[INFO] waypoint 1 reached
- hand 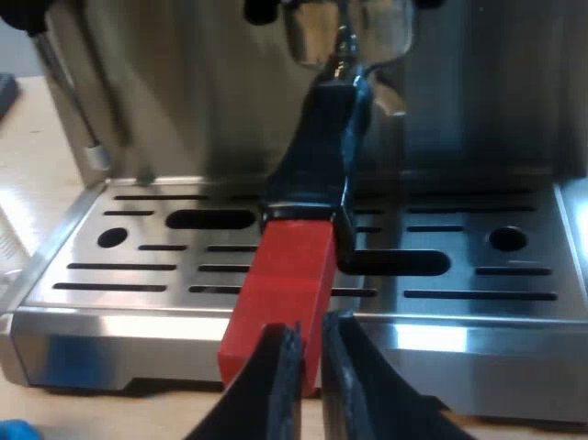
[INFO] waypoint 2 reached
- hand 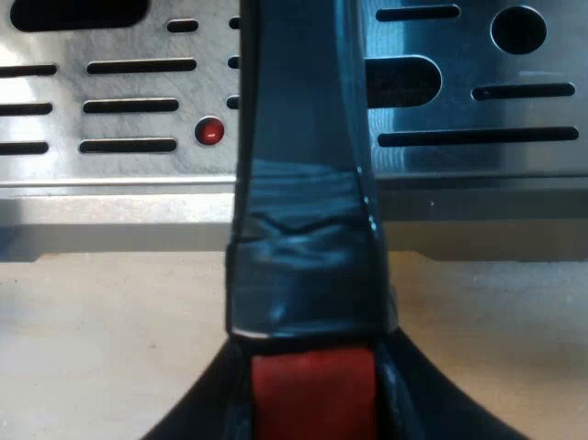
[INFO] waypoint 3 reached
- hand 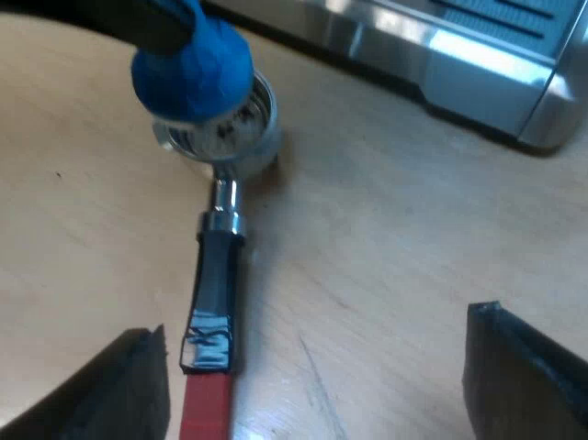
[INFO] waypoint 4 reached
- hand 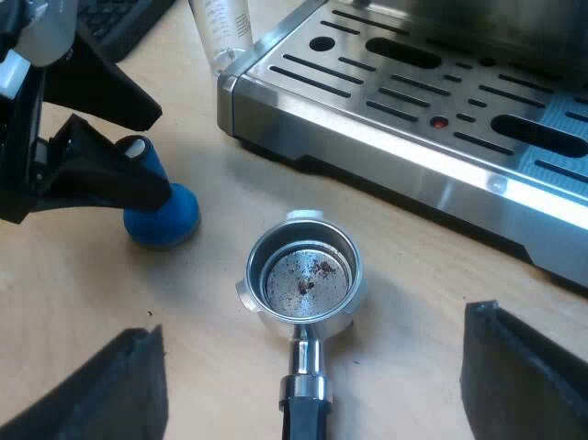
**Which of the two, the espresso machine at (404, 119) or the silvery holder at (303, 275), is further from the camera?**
The espresso machine.

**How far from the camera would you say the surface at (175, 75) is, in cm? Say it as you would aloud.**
Fifty centimetres.

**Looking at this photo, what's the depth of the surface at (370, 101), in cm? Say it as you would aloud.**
Thirty-six centimetres.

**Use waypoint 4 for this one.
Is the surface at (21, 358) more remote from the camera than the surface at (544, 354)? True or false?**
True.

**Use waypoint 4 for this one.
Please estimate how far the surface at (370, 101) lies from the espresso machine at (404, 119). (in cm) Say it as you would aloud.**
Three centimetres.

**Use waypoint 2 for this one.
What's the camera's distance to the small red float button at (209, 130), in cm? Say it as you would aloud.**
Twenty-one centimetres.

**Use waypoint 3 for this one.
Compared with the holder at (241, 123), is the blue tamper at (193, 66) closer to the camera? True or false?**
True.

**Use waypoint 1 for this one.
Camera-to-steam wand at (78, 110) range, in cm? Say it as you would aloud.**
Thirty-three centimetres.

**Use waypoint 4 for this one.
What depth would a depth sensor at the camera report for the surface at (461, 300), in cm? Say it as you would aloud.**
Thirty-three centimetres.

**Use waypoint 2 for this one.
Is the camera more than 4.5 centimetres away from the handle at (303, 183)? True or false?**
True.

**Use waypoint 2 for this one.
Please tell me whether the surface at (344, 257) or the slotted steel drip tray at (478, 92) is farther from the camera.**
The slotted steel drip tray at (478, 92).

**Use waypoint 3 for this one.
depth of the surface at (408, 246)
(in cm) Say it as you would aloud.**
Thirty-two centimetres.

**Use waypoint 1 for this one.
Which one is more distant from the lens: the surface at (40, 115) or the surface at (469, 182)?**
The surface at (40, 115).

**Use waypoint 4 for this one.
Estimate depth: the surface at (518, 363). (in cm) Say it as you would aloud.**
Nine centimetres.

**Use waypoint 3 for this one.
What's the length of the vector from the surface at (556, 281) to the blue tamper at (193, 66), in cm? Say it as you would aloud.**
Twenty-two centimetres.

